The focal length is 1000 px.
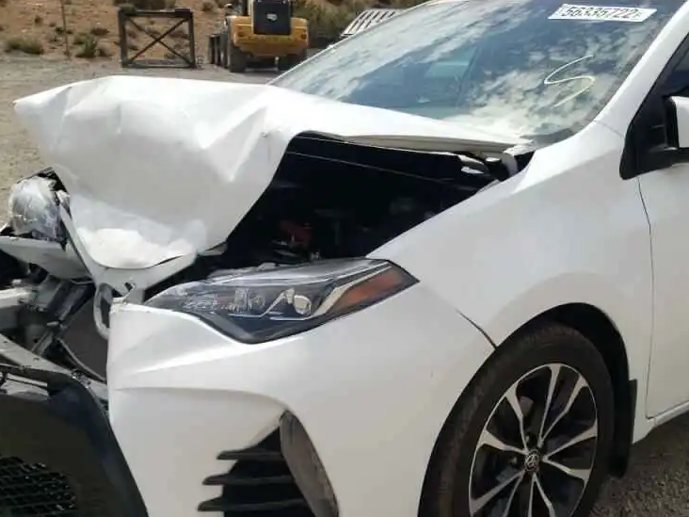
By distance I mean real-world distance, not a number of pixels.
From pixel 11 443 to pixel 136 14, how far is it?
65.1 feet

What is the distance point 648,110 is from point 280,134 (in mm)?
1157

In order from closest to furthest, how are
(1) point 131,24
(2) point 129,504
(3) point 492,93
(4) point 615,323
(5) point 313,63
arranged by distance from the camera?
(2) point 129,504 < (4) point 615,323 < (3) point 492,93 < (5) point 313,63 < (1) point 131,24

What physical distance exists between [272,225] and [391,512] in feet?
3.56

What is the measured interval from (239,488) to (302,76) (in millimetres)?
2165

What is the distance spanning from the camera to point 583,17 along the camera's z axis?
11.5ft

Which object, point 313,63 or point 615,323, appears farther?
point 313,63

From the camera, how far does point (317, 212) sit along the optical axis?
3215mm

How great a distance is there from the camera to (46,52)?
74.2 feet

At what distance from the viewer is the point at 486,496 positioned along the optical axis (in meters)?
2.67

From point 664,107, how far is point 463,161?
690mm

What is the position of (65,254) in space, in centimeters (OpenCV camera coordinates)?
(-90, -1, 335)

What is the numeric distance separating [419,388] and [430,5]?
2.37m

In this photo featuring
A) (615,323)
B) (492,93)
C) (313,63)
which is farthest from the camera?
(313,63)

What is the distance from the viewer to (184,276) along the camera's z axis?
284 centimetres

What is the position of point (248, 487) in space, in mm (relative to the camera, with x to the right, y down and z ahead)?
(-231, 554, 2423)

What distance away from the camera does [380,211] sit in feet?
10.3

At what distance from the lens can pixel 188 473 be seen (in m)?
2.38

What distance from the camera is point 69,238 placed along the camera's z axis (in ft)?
11.0

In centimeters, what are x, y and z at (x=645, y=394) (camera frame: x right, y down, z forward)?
(94, 42, 304)

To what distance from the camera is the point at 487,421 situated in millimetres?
2594

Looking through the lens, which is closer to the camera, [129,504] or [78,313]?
[129,504]

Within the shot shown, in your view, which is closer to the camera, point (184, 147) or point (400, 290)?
point (400, 290)
